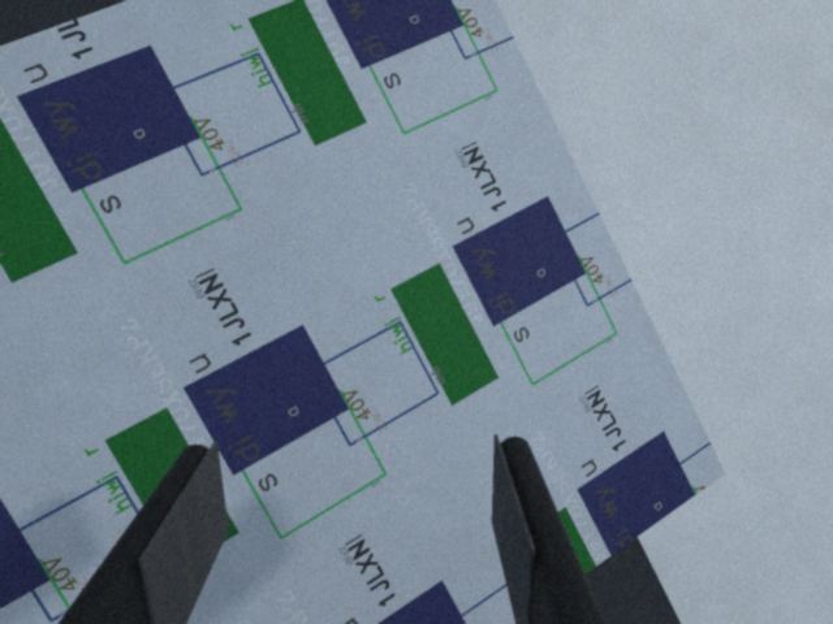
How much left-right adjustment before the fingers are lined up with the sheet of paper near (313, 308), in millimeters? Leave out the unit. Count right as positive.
-17
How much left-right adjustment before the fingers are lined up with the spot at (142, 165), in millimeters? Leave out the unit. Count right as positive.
-61
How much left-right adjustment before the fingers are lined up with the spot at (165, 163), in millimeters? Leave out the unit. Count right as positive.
-55
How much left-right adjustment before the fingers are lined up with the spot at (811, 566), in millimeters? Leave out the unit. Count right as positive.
152
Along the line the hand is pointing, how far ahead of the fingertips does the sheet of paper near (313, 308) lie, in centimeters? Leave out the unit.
5.8
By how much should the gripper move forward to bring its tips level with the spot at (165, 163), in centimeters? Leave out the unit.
6.3
